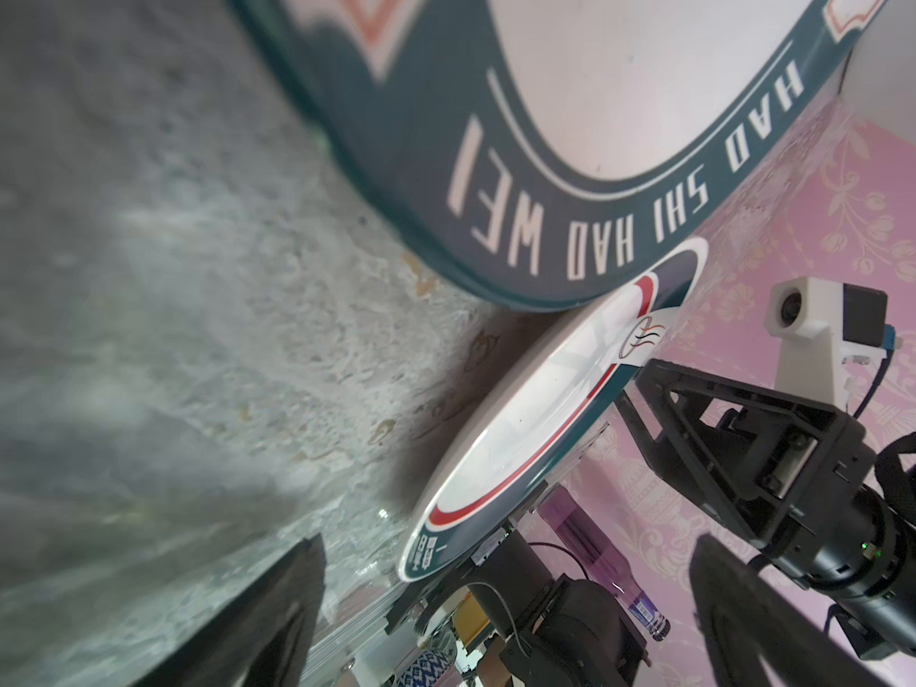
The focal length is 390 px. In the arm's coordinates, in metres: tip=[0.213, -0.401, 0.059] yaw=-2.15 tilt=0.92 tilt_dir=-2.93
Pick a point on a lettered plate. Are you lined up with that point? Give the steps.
Lettered plate: at (548, 132)
Spot straight below the gripper: (406, 423)
Offset right in the picture ≈ 0.039 m
Offset up in the picture ≈ 0.071 m
Picture right, in the arm's axes = (cos(yaw), sin(yaw)) = (cos(-2.15), sin(-2.15)) = (-0.547, -0.837)
Picture up, in the arm's axes = (-sin(yaw), cos(yaw)) = (0.837, -0.547)
Move = offset right * picture right + offset up * picture up = 0.039 * (-0.547, -0.837) + 0.071 * (0.837, -0.547) = (0.038, -0.071) m
New position = tip + move = (0.213, -0.401) + (0.038, -0.071) = (0.251, -0.472) m
Length of the move = sqrt(0.038^2 + (-0.071)^2) = 0.081 m
Lined up (within 0.02 m)? 0.081 >= 0.02, so no
